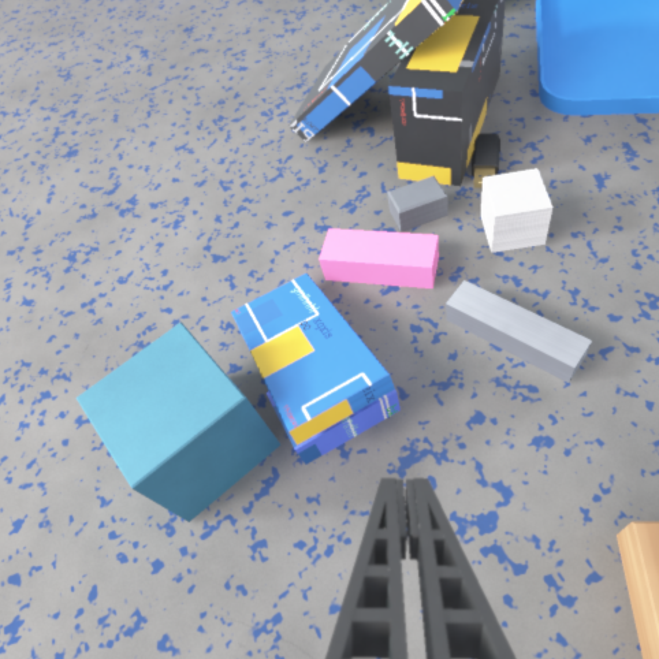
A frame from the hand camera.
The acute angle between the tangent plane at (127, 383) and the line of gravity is 90 deg.
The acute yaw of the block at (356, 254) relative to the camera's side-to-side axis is 14 deg.
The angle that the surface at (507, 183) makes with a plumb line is 90 deg.
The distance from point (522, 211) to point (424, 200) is 2.2 inches.
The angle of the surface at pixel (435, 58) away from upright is 90 deg.
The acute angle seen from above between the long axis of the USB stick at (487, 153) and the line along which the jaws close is 81 deg.
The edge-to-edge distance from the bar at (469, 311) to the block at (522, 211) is 1.3 inches.
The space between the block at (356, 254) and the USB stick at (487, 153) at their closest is 2.2 inches.
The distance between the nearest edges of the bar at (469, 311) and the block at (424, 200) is 2.3 inches.
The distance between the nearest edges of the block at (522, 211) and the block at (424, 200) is 0.8 inches.
